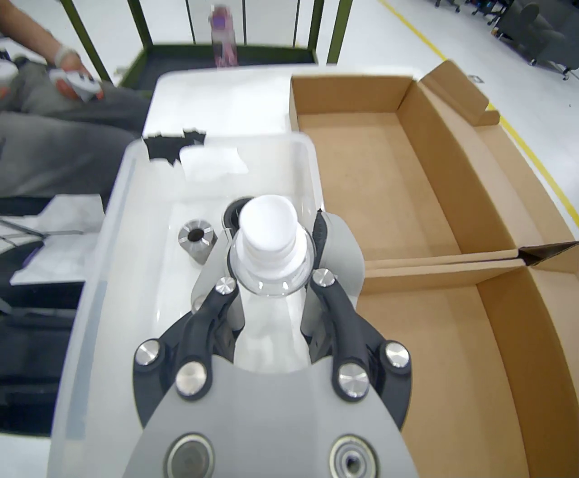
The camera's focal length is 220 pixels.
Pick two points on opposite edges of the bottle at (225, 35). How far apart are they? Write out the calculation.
Actual size ≈ 7.1 cm
Edge pixels: (211, 37), (234, 34)
Size in pixels = sqrt((234 - 211)^2 + (37 - 34)^2) = 23 px
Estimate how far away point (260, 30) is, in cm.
149.5
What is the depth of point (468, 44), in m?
2.069
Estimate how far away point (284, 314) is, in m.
0.247
